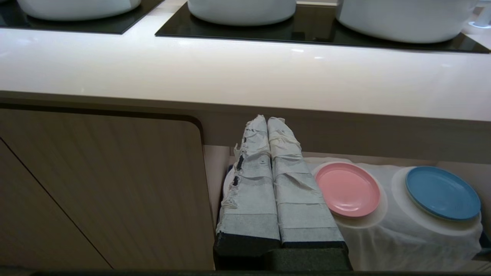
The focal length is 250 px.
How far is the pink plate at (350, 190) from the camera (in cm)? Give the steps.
Physical size: about 19.3 cm
Edge pixels: (337, 162), (362, 216)
Size in the image = sqrt((362 - 337)^2 + (216 - 162)^2) = 60 px
Distance = focal length * physical size / size in the image = 250 * 19.3 / 60 = 80.4 cm
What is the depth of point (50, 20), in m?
0.67
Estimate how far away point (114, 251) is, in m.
0.83
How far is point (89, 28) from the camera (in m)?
0.65
